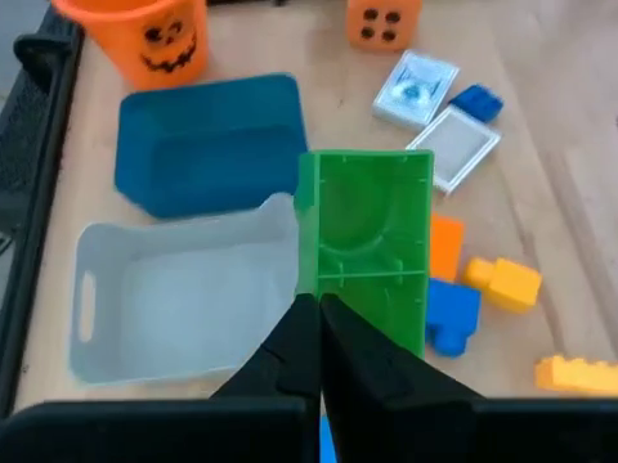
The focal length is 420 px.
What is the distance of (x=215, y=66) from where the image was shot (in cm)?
52.3

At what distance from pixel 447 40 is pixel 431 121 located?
0.147m

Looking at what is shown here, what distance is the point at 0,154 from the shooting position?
78.3 cm

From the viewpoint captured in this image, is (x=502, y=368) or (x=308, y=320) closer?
(x=308, y=320)

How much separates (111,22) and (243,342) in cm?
32.4

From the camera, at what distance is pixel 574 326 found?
15.32 inches

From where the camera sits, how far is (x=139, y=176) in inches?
16.74

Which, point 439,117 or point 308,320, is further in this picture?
point 439,117

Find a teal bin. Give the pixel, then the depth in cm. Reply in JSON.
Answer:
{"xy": [206, 142], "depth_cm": 47.2}

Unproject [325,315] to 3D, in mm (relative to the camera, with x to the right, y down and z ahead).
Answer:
(3, 18, 91)

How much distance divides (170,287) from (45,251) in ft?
0.477

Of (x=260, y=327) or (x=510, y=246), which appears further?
(x=510, y=246)

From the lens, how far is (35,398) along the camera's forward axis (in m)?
0.357

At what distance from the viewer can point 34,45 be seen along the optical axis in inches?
19.67

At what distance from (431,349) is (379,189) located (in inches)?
11.65

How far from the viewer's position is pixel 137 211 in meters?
0.436

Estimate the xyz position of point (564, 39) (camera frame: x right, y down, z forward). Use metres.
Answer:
(0.311, -0.236, 0.537)

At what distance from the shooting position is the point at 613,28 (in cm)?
54.2
